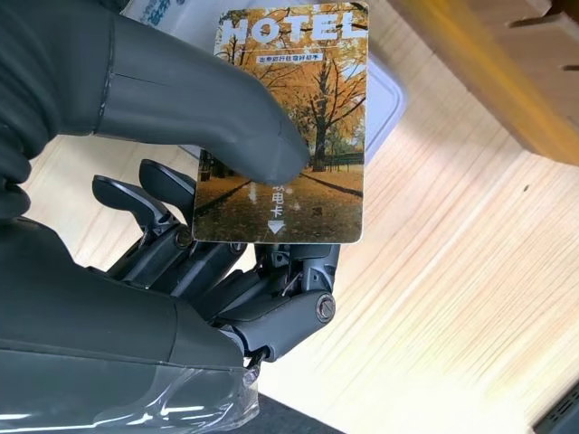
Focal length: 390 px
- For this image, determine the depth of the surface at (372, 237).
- Somewhere near 24.5 cm.
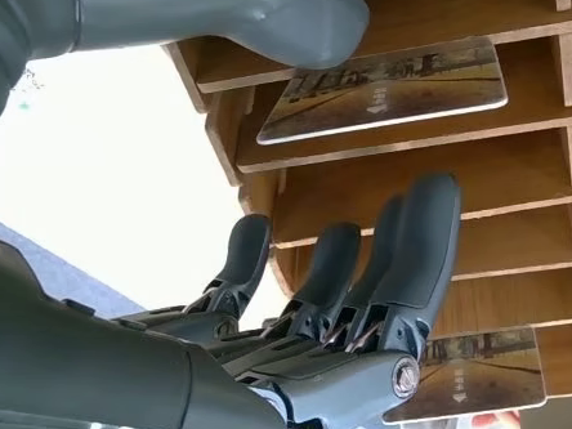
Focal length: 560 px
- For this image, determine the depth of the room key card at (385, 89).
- Somewhere near 12.3 cm.
